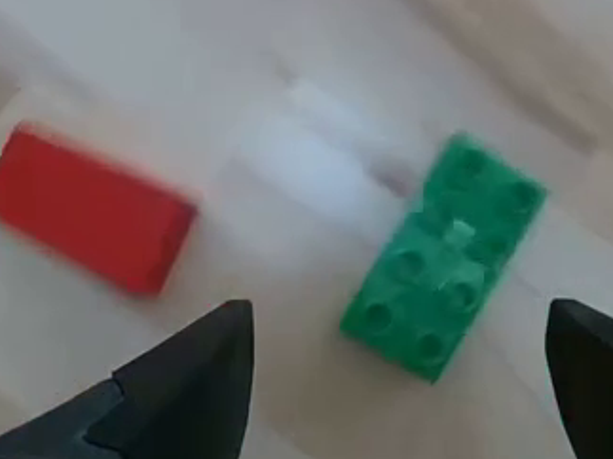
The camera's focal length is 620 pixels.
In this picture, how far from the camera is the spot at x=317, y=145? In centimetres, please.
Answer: 18.7 cm
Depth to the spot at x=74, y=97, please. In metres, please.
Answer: 0.190 m
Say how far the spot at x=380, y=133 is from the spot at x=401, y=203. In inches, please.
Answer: 0.9 in
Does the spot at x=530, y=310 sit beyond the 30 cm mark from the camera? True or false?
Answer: false
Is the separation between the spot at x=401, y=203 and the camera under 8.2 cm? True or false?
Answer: false
